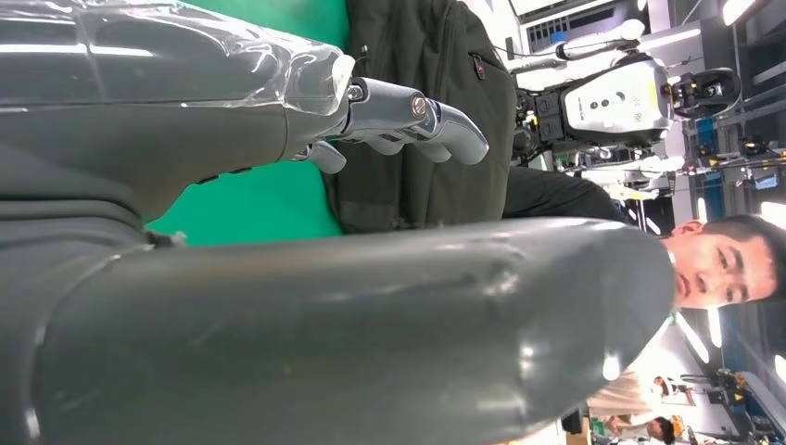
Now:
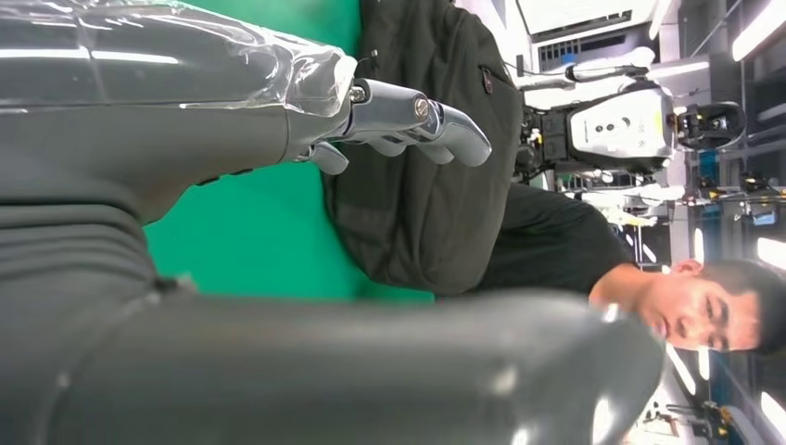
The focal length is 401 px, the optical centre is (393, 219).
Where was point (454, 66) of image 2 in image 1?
[445, 55]
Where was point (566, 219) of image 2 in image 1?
[568, 198]
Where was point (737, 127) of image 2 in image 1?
[733, 92]
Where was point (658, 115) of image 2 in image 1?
[652, 87]
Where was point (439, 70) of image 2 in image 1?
[430, 61]
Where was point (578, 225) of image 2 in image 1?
[581, 203]
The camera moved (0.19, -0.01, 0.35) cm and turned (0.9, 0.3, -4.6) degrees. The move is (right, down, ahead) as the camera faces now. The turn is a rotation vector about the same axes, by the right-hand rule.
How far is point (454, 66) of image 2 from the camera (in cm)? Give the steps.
In image 1: (445, 55)
Lens distortion: small
With the camera's turn undone = (445, 55) rotated by (-0.9, -0.3, 4.6) degrees = (455, 67)
Shift in x = 455 - 454 = 1 px, too small to triangulate
Estimated depth ≈ 46.4 cm
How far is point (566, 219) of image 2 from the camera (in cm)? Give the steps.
In image 1: (568, 198)
Lens distortion: small
With the camera's turn undone = (568, 198) rotated by (-0.9, -0.3, 4.6) degrees = (566, 218)
Shift in y = 218 - 219 = -1 px, too small to triangulate
Estimated depth ≈ 90.2 cm
